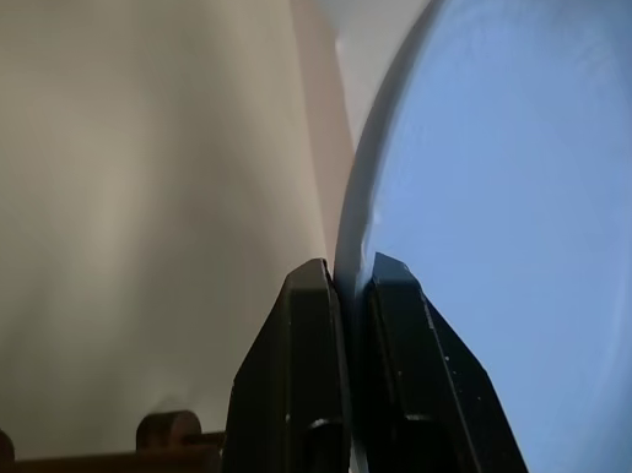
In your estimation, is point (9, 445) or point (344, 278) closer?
point (344, 278)

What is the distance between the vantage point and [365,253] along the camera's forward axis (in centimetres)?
8.0

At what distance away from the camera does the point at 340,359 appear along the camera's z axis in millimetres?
67

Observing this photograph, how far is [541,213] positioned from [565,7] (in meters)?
0.064

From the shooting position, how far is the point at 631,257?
0.668 ft

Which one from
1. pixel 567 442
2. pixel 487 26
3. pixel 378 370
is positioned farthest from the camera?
pixel 567 442

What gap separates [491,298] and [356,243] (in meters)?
0.086

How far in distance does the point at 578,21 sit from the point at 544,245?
7.2 cm

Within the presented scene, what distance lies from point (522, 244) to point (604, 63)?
0.070 m

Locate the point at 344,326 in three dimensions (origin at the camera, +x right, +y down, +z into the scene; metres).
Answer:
(0.004, 0.015, 0.079)

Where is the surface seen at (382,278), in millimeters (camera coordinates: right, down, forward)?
(11, 7, 78)

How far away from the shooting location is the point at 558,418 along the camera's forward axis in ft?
0.581

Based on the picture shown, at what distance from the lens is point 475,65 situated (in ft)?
0.435

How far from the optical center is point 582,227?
183 millimetres

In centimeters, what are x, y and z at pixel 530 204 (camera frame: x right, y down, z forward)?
(6.9, -1.1, 16.1)

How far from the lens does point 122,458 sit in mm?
125

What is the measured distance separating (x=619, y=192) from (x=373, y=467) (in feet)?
0.568

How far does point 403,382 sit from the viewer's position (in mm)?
64

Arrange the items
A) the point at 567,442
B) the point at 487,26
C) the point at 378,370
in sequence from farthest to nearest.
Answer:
the point at 567,442, the point at 487,26, the point at 378,370

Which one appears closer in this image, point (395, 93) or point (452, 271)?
point (395, 93)

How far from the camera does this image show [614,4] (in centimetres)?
15.8

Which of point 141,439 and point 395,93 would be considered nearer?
point 395,93

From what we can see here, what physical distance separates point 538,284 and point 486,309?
0.033 meters
